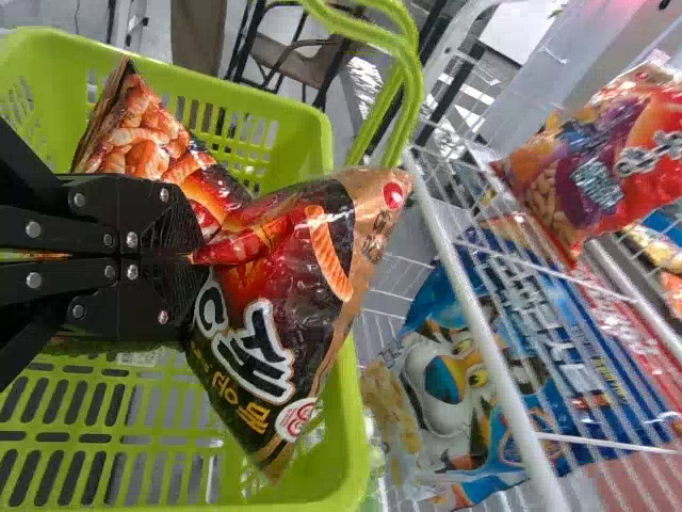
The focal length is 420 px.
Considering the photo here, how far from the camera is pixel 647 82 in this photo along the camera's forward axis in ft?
1.427

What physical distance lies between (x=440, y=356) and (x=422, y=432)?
0.270ft

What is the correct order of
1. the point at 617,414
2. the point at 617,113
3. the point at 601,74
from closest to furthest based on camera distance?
1. the point at 617,414
2. the point at 617,113
3. the point at 601,74

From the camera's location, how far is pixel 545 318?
1.354 ft

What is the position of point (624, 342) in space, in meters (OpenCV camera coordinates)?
(0.268, 0.086, 0.399)

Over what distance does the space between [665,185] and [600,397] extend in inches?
8.12

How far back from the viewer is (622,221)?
0.412 m

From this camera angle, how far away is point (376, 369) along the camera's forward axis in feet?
1.748

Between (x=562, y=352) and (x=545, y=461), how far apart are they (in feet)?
0.692

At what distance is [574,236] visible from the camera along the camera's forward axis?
416 mm

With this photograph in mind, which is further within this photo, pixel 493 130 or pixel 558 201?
pixel 493 130

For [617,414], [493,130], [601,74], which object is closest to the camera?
[617,414]

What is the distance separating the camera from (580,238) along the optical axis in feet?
1.366

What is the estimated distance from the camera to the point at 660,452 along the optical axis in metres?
0.264

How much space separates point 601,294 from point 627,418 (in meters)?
0.127

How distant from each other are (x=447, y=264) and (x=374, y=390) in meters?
0.268

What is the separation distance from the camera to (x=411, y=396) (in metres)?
0.470

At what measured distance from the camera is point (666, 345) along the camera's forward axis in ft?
1.295

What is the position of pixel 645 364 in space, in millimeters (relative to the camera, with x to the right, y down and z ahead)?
(278, 103, 387)

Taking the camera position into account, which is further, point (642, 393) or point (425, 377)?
point (425, 377)

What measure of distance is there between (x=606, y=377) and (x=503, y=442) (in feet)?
0.361

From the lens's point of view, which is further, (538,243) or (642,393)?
(538,243)

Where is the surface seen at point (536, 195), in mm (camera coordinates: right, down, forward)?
(205, -62, 449)
